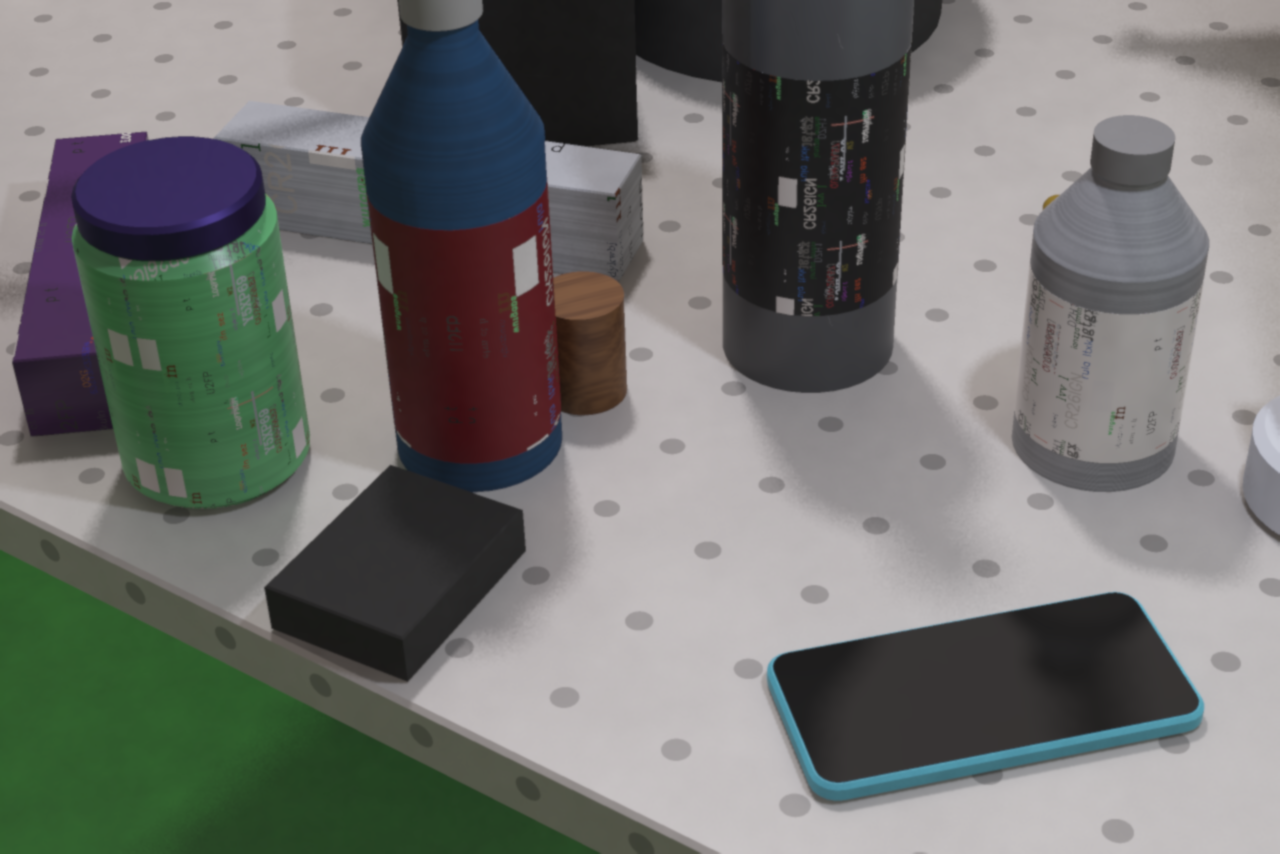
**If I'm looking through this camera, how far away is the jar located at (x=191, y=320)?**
30.8 in

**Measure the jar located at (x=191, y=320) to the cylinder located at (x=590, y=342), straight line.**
6.7 in

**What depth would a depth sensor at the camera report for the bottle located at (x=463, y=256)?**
30.7 in

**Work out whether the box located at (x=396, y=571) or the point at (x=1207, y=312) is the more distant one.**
The point at (x=1207, y=312)

